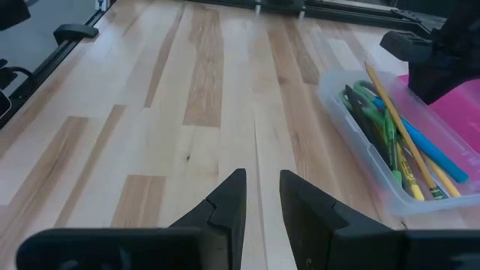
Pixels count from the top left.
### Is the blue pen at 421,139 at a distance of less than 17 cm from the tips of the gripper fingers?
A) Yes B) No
B)

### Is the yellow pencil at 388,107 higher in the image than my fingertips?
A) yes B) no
A)

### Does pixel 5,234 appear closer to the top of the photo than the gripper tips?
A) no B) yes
A)

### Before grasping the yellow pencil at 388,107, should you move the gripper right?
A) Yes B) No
A)

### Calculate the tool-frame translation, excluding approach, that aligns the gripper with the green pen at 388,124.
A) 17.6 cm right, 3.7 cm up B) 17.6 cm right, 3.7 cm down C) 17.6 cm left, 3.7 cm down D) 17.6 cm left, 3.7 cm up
B)

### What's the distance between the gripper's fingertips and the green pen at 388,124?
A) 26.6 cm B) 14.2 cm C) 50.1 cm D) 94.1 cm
A)

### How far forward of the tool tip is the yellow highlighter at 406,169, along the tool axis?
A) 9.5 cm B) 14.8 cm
B)

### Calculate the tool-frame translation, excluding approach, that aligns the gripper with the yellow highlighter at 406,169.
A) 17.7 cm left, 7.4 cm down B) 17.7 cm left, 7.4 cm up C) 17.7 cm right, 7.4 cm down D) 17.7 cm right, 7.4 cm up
C)

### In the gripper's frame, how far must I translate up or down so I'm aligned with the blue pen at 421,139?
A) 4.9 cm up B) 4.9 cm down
B)

